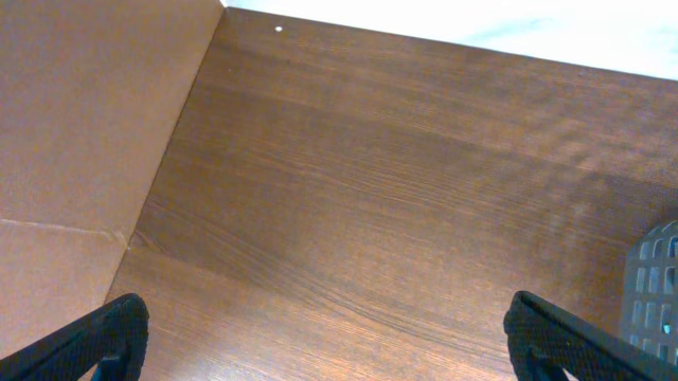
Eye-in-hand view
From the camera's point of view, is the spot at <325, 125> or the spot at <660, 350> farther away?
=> The spot at <325, 125>
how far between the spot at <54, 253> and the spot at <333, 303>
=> Roughly 34.7 cm
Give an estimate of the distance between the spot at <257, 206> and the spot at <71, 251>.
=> Roughly 23.9 cm
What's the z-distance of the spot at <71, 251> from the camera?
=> Roughly 43.4 cm
